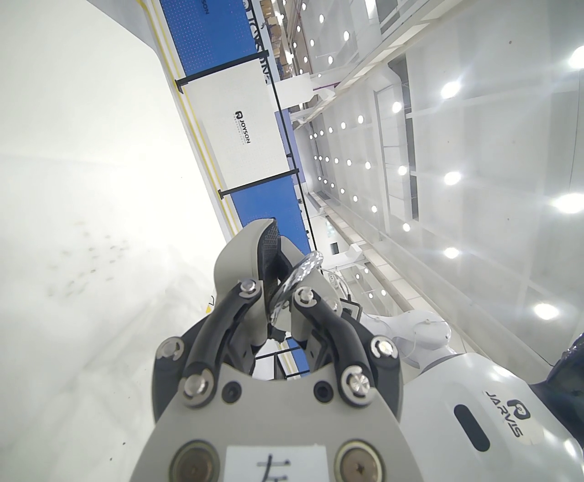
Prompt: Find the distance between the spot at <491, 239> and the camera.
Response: 4403mm

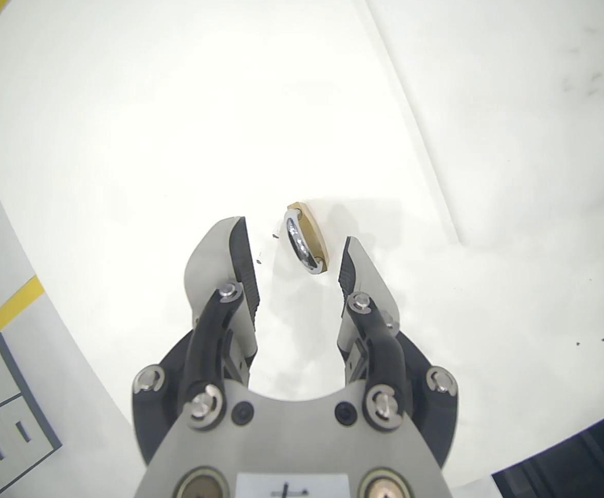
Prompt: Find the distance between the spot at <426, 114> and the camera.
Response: 151mm

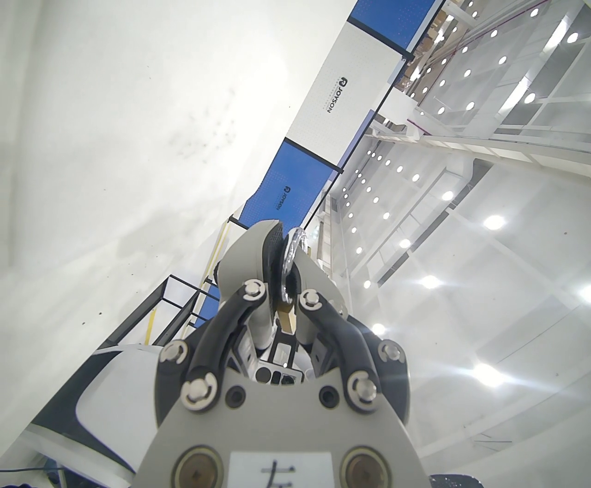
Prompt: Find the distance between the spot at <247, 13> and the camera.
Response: 145mm

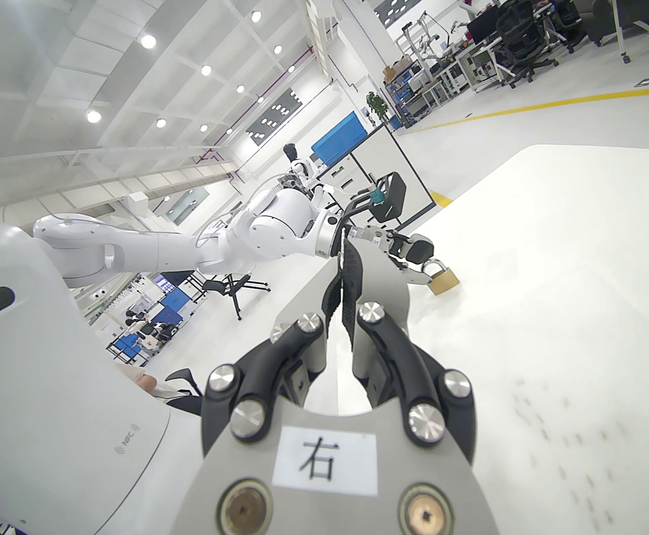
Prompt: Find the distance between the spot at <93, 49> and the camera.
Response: 2508mm

